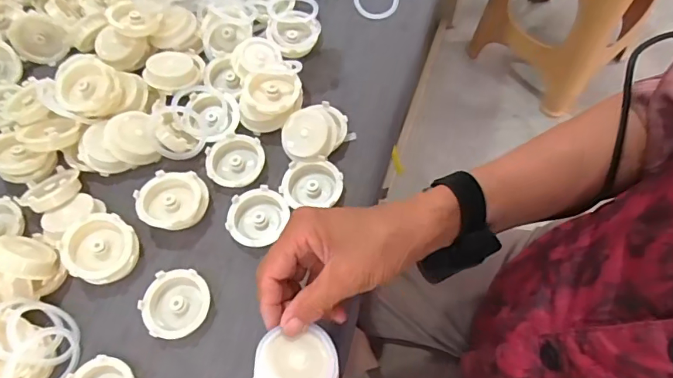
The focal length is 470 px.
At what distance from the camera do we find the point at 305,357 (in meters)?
0.322

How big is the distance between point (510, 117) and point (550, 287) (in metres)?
1.141

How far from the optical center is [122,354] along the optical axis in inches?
15.87

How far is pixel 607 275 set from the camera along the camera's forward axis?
10.85 inches

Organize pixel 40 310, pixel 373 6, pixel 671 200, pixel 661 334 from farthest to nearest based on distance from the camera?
pixel 373 6, pixel 40 310, pixel 671 200, pixel 661 334

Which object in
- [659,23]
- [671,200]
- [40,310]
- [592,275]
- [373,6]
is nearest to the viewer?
[671,200]

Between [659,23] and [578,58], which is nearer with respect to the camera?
[578,58]

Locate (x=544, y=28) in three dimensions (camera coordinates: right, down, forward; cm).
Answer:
(65.7, -50.6, 147.5)

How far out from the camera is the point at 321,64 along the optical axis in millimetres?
537

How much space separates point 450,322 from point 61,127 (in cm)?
46.5

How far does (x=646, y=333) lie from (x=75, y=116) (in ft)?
1.633

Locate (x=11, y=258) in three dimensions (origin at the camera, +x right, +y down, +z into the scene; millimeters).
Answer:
(-272, 58, 390)

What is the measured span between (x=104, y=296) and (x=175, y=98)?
0.212 metres

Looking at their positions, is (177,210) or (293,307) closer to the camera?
(293,307)

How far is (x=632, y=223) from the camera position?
27.0cm

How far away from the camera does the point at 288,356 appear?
321 mm

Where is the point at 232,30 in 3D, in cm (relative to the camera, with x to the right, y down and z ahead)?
(-12.1, -18.3, 53.9)

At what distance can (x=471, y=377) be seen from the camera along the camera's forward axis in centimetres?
44.1

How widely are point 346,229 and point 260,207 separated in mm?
154

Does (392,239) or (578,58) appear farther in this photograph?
(578,58)

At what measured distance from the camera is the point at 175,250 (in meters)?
0.446

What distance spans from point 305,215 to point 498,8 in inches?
43.43

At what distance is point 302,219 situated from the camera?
0.328m
